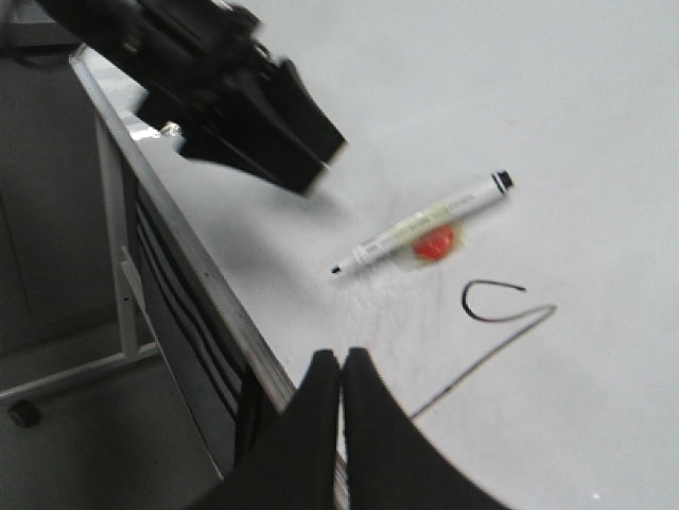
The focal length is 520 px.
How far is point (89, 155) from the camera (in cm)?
106.2
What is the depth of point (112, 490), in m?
1.129
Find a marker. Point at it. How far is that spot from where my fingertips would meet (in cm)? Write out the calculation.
Where the fingertips would meet: at (346, 385), depth ≈ 11.7 cm
Marker: at (491, 190), depth ≈ 34.6 cm
Ahead = object depth - fingertip depth = 34.6 - 11.7 = 22.9 cm
Right of the fingertips ≈ 9.8 cm
Down from the fingertips ≈ -6.7 cm
Straight-line distance = √(ahead² + right² + down²) = √(22.9² + 9.8² + (-6.7)²) = 25.8 cm
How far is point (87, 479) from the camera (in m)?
1.138
